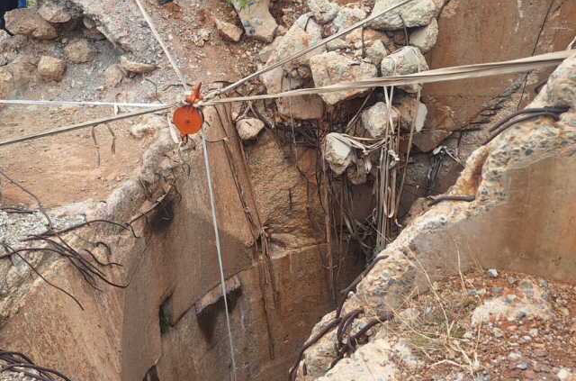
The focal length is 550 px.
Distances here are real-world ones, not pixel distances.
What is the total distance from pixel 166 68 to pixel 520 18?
3344 mm

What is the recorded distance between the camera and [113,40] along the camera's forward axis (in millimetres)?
5604

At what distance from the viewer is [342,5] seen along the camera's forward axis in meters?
5.91

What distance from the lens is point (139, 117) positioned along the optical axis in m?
4.98

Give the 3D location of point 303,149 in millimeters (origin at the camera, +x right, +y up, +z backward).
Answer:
(157, 410, -5572)

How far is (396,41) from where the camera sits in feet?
16.3

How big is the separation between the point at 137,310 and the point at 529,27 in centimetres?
399

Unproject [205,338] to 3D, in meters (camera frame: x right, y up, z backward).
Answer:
(-0.83, -1.48, -5.40)

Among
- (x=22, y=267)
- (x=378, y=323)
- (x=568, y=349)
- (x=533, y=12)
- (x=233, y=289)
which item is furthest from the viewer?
(x=233, y=289)

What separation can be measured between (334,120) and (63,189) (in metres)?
2.56

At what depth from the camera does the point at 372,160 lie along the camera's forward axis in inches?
206

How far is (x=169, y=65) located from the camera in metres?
5.65

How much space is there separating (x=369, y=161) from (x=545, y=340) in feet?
10.2

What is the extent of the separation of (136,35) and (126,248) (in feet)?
9.14

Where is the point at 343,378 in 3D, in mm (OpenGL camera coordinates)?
(232, -791, -2288)

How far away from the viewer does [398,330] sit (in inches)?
96.2

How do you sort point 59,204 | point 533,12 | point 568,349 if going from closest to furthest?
point 568,349
point 59,204
point 533,12

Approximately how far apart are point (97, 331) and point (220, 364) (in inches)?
98.5

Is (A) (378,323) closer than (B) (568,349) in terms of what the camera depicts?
No

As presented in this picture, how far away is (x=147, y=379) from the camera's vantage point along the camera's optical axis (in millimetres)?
4295

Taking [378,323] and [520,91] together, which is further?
[520,91]

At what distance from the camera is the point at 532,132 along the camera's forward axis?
2.32 metres

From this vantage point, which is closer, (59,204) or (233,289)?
(59,204)
